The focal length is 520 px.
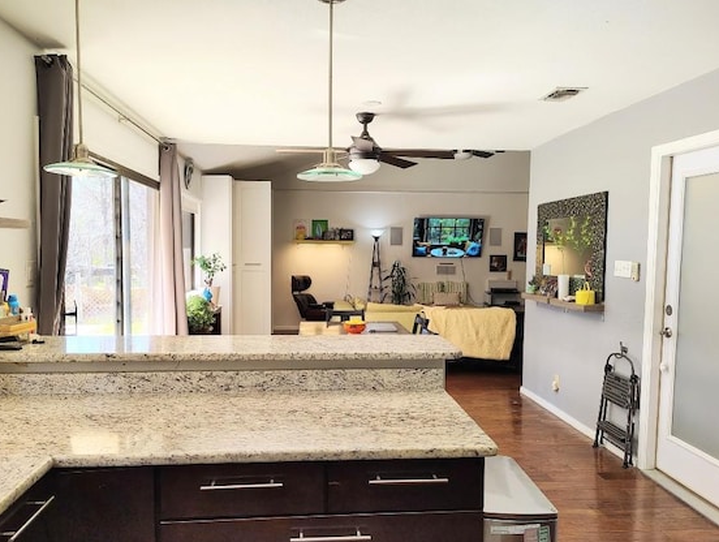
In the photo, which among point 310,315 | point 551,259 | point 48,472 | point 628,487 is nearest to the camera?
point 48,472

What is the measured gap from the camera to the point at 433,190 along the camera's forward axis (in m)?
8.79

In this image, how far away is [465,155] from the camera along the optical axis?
5778mm

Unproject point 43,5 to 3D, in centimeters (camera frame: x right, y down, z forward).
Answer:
(-128, -107, 207)

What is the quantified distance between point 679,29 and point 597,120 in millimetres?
1658

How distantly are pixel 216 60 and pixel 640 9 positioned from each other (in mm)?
1932

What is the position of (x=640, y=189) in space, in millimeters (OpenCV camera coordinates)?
(1813, -525, 3457)

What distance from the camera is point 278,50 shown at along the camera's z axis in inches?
101

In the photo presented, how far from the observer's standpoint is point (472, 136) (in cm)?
451

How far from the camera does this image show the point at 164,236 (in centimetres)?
482

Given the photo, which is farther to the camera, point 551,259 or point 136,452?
point 551,259

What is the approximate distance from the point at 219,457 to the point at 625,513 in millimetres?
2471

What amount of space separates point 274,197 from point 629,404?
645cm

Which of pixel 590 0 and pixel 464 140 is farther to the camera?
pixel 464 140

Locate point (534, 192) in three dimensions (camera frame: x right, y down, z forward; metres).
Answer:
(1.65, -0.74, 5.01)

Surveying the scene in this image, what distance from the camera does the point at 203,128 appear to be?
430 cm

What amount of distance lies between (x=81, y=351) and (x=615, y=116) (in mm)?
3627

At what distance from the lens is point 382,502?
4.53 ft

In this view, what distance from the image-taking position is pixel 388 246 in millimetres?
8844

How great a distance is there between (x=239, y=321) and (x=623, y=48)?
19.9ft

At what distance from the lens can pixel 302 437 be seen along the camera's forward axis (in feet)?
4.68

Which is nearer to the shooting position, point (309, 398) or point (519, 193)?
point (309, 398)

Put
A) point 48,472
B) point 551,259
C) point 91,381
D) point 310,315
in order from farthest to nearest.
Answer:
point 310,315
point 551,259
point 91,381
point 48,472
